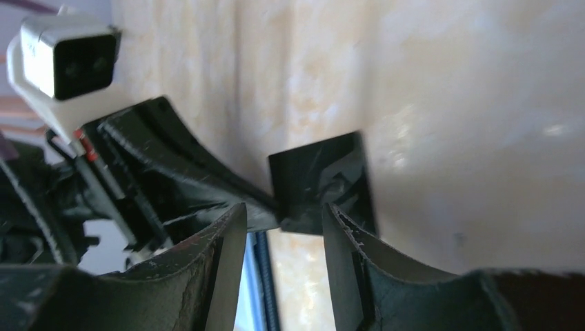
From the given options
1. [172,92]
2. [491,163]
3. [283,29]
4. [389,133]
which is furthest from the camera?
[172,92]

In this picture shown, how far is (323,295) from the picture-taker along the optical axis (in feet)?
0.589

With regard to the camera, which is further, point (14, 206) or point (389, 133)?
point (14, 206)

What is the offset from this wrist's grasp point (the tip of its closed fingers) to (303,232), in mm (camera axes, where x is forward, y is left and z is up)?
(39, -11, -21)

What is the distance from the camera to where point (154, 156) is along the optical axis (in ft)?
0.600

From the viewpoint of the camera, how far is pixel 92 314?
0.037 m

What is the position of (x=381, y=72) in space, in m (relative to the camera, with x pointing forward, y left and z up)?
(0.129, -0.038, 0.041)

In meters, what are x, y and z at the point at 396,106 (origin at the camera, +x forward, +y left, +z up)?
(0.125, -0.044, 0.026)

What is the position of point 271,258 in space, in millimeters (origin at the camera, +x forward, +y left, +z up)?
(223, 16, -68)

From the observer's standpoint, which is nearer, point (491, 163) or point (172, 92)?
point (491, 163)

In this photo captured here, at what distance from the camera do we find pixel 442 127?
0.111 meters

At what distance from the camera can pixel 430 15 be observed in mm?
109

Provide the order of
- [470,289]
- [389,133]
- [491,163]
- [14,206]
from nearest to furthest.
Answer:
[470,289]
[491,163]
[389,133]
[14,206]

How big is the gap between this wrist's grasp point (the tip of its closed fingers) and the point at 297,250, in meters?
0.058

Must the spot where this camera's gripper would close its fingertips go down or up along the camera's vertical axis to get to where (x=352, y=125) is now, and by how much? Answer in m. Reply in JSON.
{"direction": "up", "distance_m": 0.041}

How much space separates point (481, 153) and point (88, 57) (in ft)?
0.686

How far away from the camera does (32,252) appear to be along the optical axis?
9.20 inches

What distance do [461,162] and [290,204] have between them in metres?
0.110

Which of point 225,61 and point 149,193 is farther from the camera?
point 225,61

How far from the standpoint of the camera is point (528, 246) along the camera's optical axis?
9.4 centimetres

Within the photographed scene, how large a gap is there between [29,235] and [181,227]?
127 mm

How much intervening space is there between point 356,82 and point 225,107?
0.141 metres

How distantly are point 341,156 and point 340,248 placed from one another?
2.54 inches

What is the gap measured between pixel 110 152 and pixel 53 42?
0.064 metres

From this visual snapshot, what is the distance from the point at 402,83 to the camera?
122 mm

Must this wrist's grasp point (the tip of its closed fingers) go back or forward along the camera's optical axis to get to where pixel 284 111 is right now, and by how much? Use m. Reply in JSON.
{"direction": "forward", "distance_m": 0.038}

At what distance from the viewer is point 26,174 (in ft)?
0.658
